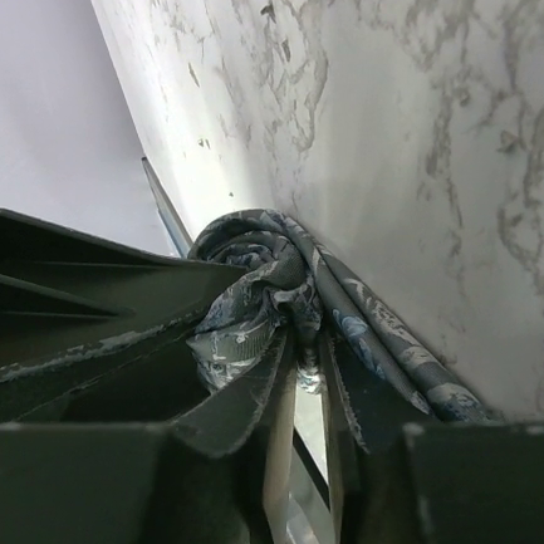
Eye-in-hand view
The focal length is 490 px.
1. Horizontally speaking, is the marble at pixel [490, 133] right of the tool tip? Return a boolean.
True
